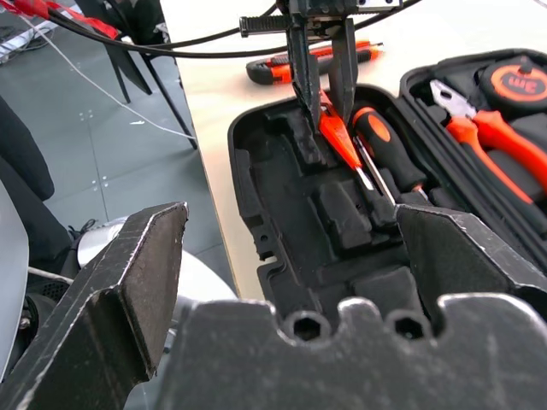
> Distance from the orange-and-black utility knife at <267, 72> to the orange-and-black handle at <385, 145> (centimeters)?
around 15.1 cm
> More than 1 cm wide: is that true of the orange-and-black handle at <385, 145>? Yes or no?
yes
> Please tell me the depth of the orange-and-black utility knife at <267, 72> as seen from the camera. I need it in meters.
around 0.336 m
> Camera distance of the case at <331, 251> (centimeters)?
around 22.0 cm
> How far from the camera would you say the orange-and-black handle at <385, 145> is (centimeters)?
around 24.8 cm
